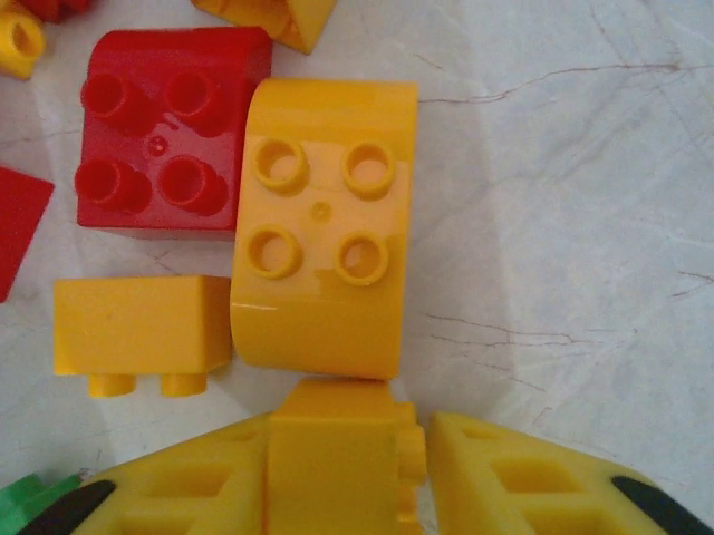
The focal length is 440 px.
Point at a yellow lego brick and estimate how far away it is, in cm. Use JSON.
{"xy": [326, 183], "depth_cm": 7.8}
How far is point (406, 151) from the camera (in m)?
0.077
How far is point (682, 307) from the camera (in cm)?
9.1
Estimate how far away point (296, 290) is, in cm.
7.8
